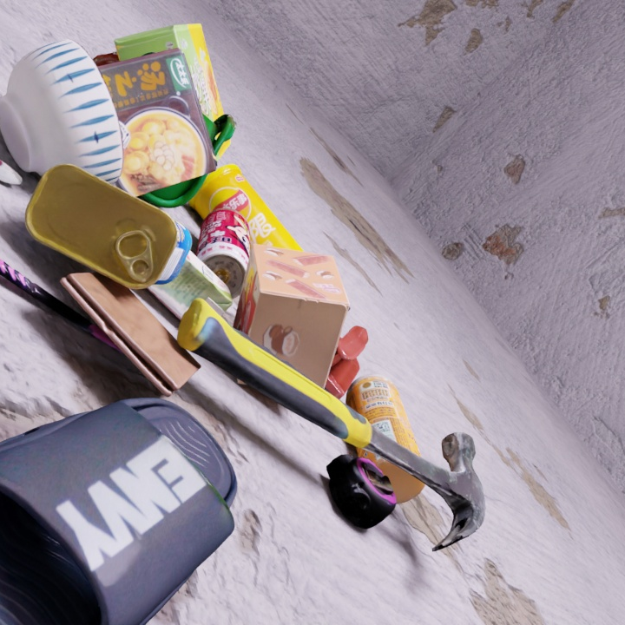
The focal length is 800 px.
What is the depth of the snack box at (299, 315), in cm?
69.8
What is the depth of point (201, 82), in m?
0.90
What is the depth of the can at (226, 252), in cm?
79.9
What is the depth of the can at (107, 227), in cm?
57.2
